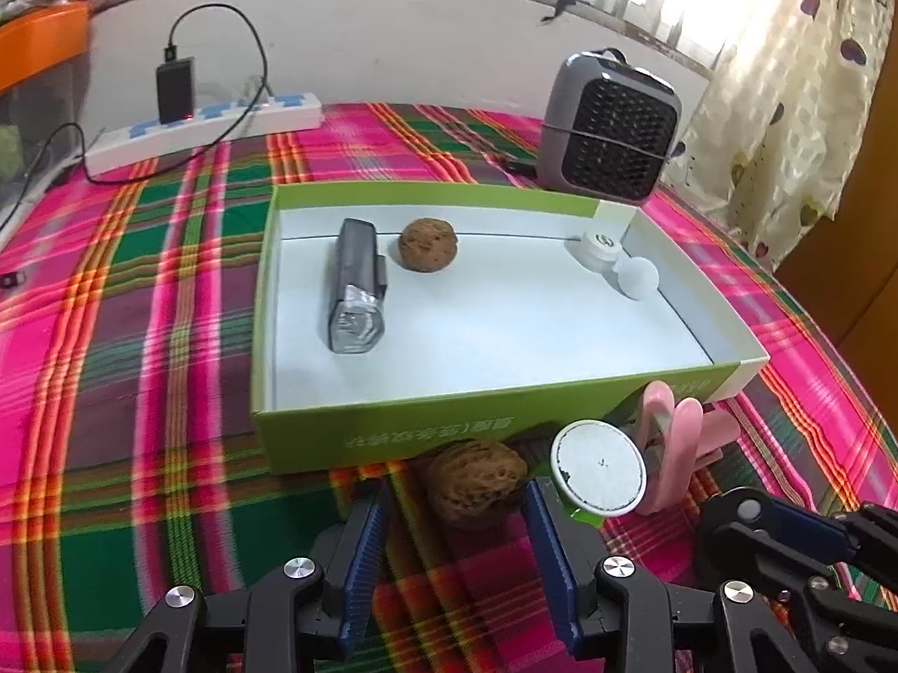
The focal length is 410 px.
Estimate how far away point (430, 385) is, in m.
0.164
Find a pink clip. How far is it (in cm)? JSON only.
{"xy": [678, 437], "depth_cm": 12.8}
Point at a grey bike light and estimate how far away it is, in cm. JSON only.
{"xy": [355, 287], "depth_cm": 15.0}
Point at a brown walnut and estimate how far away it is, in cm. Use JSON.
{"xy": [476, 482], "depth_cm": 11.5}
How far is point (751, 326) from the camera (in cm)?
26.7
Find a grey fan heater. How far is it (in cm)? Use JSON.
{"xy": [611, 126], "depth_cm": 26.5}
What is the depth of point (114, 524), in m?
0.100
